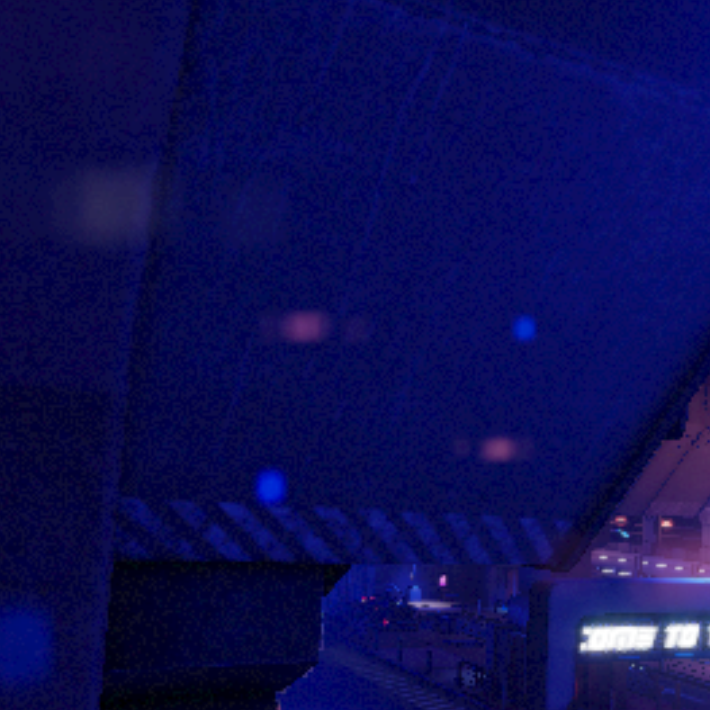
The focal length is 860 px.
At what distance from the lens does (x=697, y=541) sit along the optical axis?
161 feet

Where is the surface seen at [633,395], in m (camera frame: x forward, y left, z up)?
(7.50, -2.49, -0.37)

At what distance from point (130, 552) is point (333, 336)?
2.63 meters

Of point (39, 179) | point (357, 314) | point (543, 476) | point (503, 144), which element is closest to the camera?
point (39, 179)

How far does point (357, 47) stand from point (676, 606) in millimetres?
5136

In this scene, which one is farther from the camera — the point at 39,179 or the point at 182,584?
the point at 182,584

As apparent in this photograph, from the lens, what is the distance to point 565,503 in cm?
826

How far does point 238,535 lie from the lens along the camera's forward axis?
7448mm

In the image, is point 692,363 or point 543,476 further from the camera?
point 543,476

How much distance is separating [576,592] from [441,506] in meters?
1.58

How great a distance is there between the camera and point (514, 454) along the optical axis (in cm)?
762

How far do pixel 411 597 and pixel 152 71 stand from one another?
59833 mm

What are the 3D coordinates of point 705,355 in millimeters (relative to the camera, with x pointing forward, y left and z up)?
(7306, -3069, -12)

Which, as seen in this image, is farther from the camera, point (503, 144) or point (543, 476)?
point (543, 476)

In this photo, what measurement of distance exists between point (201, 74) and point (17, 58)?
1364 millimetres

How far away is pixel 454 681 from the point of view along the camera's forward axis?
34.3m

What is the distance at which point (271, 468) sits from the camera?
23.1 ft

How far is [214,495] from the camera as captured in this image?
7.08 m

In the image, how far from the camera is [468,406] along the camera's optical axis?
7103 millimetres

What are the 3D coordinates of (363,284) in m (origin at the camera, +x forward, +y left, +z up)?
(6.11, -0.08, 0.48)

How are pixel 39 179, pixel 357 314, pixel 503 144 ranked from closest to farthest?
pixel 39 179 → pixel 503 144 → pixel 357 314

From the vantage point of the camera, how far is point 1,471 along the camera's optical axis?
416 centimetres

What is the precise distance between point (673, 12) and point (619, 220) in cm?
141
